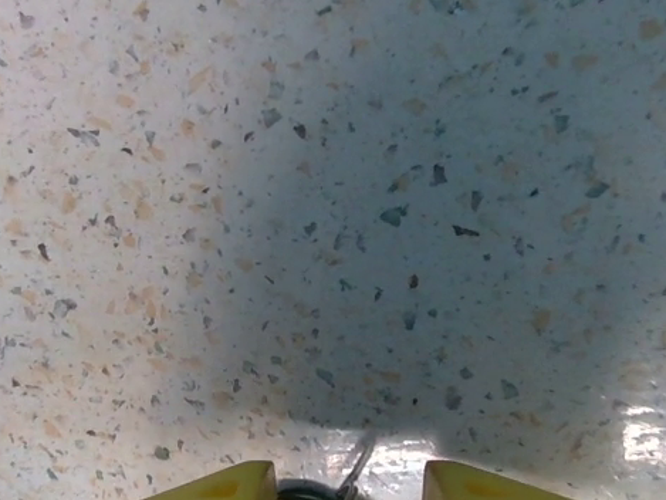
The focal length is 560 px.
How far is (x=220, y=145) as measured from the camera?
0.325ft

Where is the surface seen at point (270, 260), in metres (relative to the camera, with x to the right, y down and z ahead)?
(-0.011, 0.002, 0.101)

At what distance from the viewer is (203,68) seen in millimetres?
97

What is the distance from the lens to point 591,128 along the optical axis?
3.30 inches

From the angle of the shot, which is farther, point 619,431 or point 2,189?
point 2,189

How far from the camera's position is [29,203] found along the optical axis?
0.112m

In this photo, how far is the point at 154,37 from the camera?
98 millimetres

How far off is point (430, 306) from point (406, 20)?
1.81 inches

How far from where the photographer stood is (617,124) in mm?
83

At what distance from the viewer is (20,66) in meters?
0.106

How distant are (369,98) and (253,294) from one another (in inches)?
1.59

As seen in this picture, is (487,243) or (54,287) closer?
(487,243)

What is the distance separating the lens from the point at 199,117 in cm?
9.9

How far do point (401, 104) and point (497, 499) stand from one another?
0.061 metres

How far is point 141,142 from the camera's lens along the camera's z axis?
10.3cm

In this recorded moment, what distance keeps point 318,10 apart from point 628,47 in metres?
0.047

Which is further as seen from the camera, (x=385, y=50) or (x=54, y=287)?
(x=54, y=287)

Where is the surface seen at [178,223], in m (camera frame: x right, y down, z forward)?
(-0.029, -0.005, 0.104)

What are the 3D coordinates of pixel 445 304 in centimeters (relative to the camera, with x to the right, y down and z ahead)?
(1.9, 0.9, 9.4)

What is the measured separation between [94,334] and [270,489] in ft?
0.171
